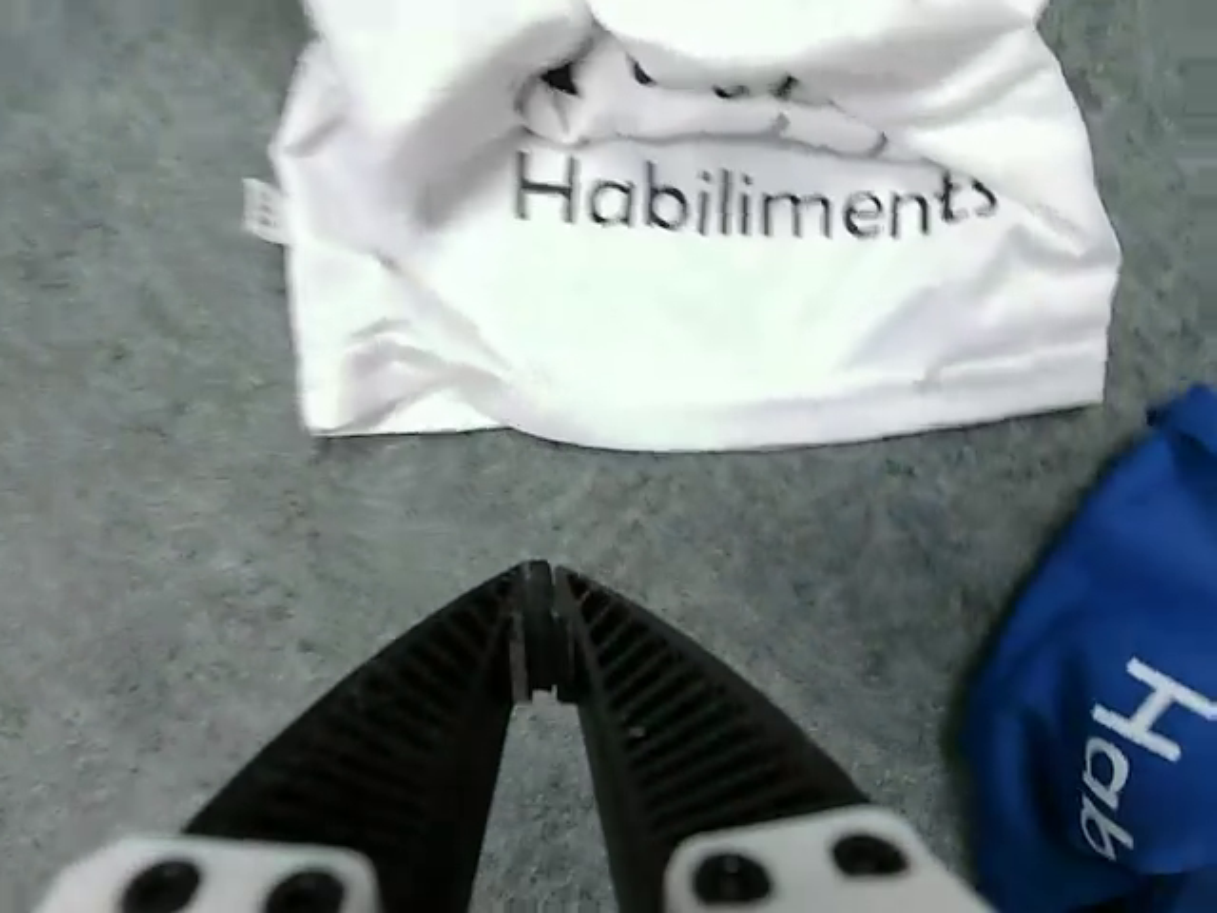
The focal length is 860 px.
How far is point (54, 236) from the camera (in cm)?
22.9
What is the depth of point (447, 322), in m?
0.231
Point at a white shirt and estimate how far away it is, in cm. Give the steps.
Position in the image: (704, 286)
Edge pixels: (270, 225), (1111, 225)
Apparent span = 1111 - 270 = 841 px
Physical span ≈ 22.6 cm
Distance = focal length · physical span / apparent span = 860 · 22.6 / 841 = 23.1 cm
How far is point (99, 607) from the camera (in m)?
0.231
